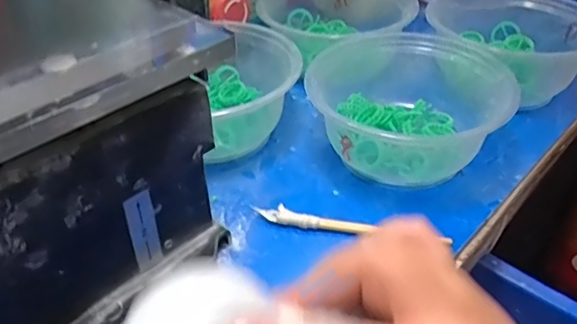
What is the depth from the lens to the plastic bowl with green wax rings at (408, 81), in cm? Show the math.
Edges: (305, 90), (520, 90)
True size parallel to the image plane ≈ 15.4 cm
Size in the image = 520 - 305 = 215 px
Focal length ≈ 520 px
Depth = focal length × true size / size in the image = 520 × 15.4 / 215 = 37.2 cm
